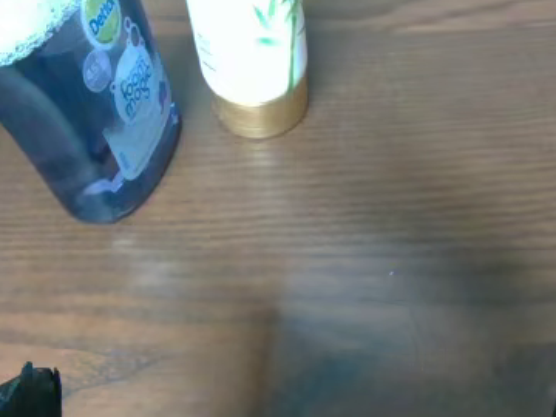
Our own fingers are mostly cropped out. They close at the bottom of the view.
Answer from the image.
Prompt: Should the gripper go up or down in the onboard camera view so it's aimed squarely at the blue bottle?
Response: up

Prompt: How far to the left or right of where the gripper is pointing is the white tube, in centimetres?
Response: 2.1 cm left

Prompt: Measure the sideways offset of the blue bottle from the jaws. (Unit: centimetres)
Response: 7.6 cm left

